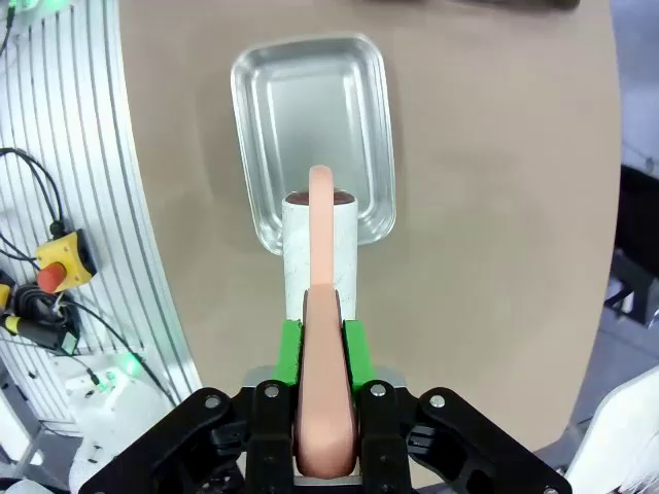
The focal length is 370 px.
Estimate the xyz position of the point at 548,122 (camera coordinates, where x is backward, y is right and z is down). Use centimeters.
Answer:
(-36.8, 25.4, -15.2)

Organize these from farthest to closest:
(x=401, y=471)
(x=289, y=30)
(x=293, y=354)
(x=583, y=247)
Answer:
(x=583, y=247), (x=289, y=30), (x=293, y=354), (x=401, y=471)

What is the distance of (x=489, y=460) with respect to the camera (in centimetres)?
7.5

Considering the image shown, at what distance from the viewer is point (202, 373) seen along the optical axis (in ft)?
1.417

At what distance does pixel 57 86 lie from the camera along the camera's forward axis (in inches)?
16.49

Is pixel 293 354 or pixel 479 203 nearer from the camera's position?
pixel 293 354

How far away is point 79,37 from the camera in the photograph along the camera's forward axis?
398 mm

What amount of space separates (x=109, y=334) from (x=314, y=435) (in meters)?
0.614

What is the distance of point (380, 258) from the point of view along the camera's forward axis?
0.405 meters

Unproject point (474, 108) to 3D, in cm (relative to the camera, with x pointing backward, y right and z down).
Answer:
(-35.8, 15.2, -15.4)

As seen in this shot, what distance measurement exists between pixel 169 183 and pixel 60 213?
297 millimetres

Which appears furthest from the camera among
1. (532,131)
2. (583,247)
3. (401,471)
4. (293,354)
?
(583,247)

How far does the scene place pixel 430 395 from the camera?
100mm

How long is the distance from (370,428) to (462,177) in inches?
13.66

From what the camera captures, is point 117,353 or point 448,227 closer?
point 448,227

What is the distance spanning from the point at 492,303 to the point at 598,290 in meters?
0.199

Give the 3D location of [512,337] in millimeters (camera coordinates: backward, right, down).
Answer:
(-464, 249, 117)

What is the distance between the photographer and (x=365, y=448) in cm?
8.2

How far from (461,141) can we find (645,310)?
4.470 feet

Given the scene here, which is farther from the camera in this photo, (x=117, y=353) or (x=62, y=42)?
(x=117, y=353)

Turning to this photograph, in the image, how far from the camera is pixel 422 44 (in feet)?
1.085

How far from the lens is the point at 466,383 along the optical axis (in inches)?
19.00
